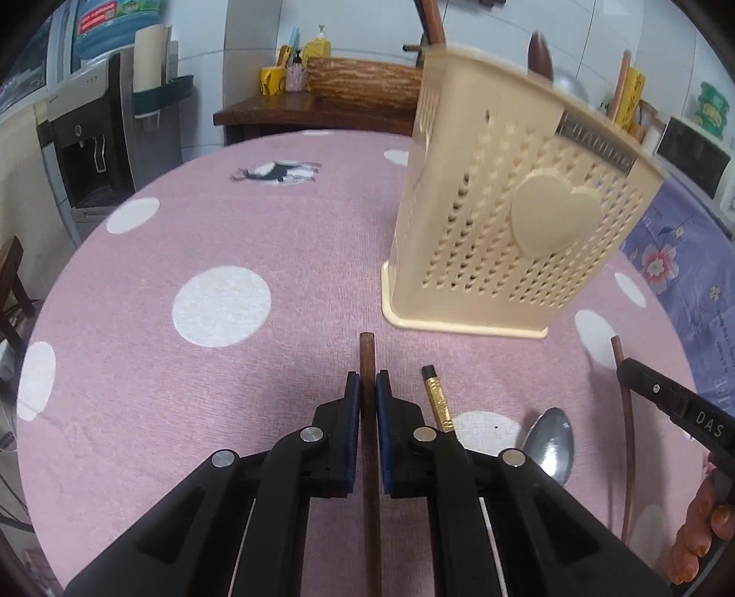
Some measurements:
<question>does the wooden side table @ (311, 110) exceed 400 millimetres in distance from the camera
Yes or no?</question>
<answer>yes</answer>
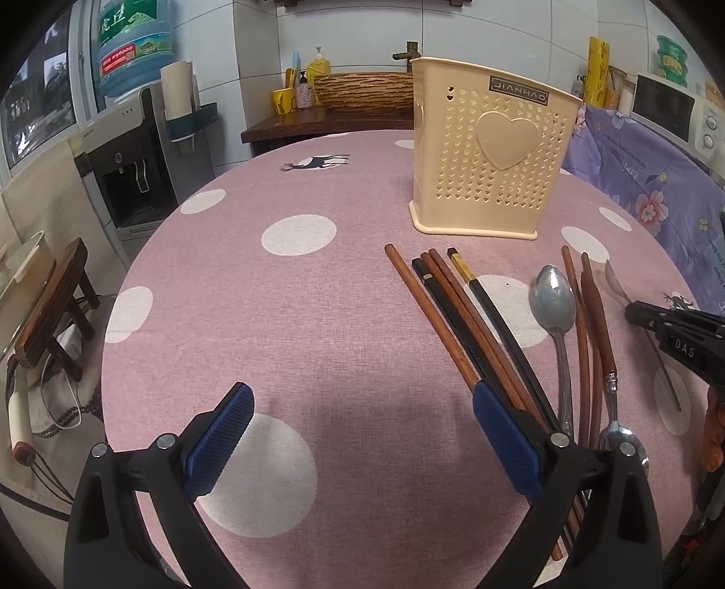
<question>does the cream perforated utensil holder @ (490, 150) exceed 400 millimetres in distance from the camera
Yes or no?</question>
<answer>no</answer>
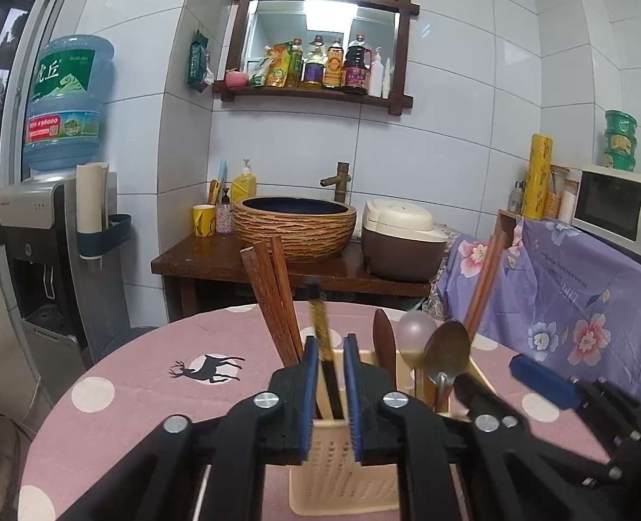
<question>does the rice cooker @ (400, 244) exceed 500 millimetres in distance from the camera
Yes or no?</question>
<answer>yes</answer>
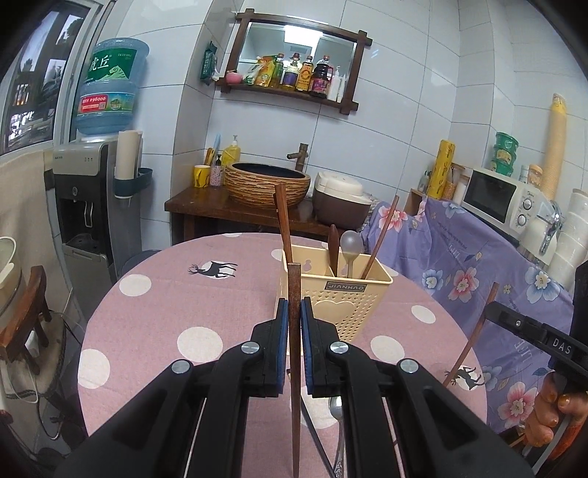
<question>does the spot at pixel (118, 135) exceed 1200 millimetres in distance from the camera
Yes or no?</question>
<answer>no</answer>
